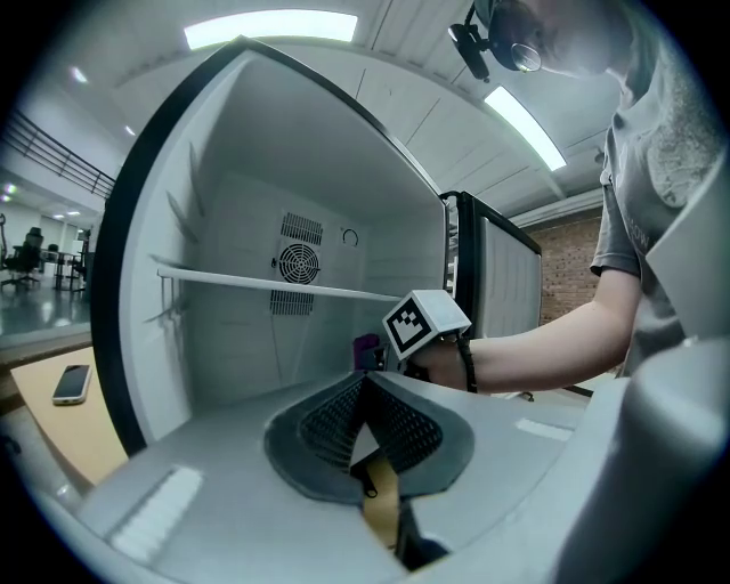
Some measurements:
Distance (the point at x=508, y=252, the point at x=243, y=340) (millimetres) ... 573
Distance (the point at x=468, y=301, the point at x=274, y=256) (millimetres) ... 353
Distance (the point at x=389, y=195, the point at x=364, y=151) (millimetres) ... 112
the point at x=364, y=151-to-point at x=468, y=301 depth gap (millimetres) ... 78
